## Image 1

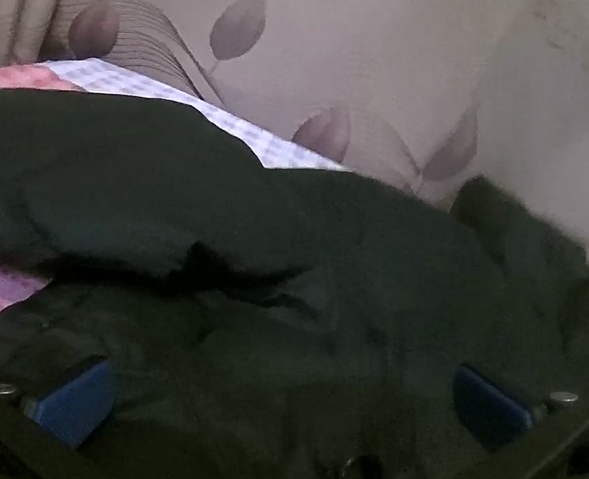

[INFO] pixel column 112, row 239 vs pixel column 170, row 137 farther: pixel column 170, row 137
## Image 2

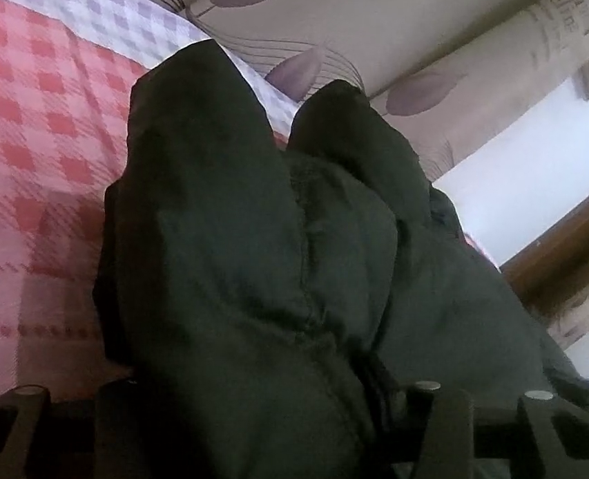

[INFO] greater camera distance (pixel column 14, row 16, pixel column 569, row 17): pixel column 569, row 17
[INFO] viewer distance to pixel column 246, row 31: 40.4 cm
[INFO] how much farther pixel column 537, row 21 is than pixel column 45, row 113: 30.1 cm
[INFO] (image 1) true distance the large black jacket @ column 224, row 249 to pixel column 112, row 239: 4.6 cm
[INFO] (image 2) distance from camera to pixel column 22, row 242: 14.0 cm
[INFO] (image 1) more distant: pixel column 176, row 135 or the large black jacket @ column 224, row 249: pixel column 176, row 135
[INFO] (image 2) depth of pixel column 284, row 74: 46.8 cm
